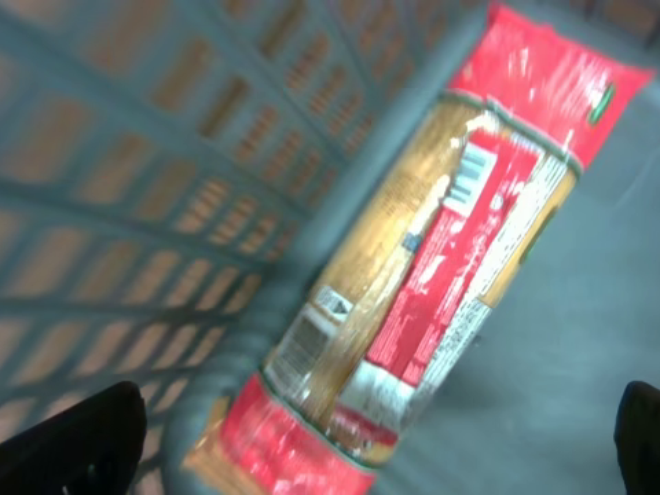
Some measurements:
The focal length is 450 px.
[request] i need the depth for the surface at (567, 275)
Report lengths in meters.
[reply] 0.227
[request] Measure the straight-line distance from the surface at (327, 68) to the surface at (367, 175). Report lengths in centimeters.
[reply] 7.6
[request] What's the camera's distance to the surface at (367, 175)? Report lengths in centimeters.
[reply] 25.7
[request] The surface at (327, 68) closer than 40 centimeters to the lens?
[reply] Yes.
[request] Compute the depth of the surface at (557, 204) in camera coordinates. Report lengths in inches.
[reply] 8.4
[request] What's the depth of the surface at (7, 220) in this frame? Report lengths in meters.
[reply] 0.134
